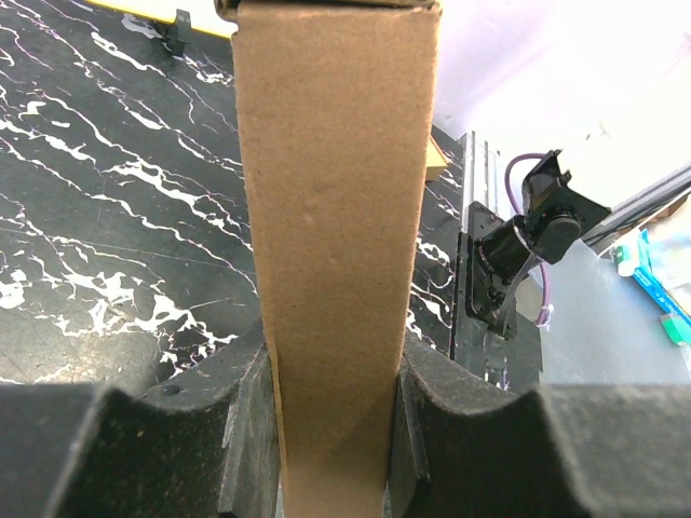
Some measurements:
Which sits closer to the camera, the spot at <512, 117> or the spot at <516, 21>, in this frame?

the spot at <516, 21>

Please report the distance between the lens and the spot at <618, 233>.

about 73.4 cm

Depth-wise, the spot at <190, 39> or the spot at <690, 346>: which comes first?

the spot at <190, 39>

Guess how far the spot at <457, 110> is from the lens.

about 69.0 cm

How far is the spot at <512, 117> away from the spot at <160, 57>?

about 53.0 cm

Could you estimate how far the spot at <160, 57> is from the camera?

about 40.3 cm

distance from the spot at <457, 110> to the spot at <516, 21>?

about 14.9 cm

